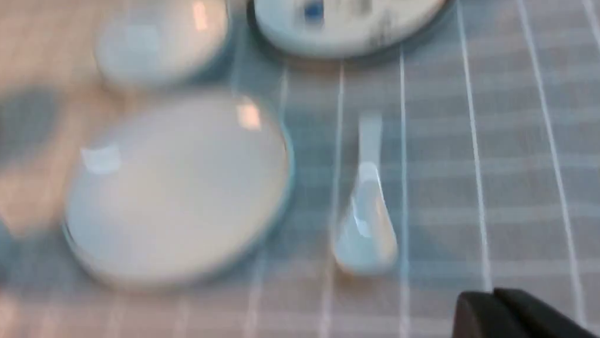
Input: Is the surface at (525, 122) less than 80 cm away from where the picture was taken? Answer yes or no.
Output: Yes
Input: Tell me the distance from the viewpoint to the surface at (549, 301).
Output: Looks like 30.1 cm.
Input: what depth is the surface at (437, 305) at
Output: Depth: 31.0 cm.
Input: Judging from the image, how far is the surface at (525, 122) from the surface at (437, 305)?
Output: About 13.7 cm apart.
